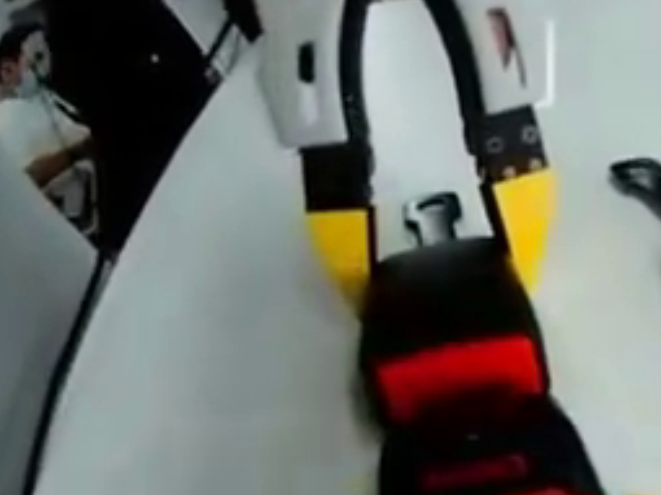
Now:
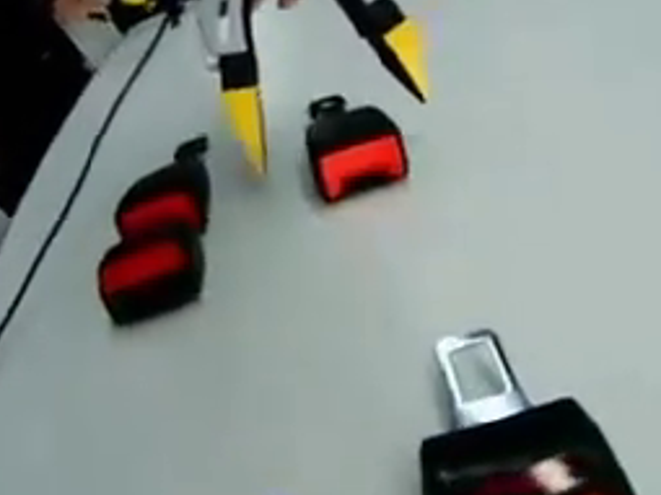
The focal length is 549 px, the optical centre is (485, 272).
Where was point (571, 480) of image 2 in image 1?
moved
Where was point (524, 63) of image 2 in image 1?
out of view
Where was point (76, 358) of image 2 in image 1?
out of view
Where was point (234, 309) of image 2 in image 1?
out of view
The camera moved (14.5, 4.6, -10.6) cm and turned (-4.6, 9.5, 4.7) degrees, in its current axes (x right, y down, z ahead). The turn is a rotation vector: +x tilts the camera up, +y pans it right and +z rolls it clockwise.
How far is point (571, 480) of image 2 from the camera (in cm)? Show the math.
In image 1: it moved, so can't triangulate
Depth by eye: about 11.6 cm
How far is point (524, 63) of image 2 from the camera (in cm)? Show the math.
In image 1: out of view, so can't triangulate
Depth by eye: about 42.1 cm
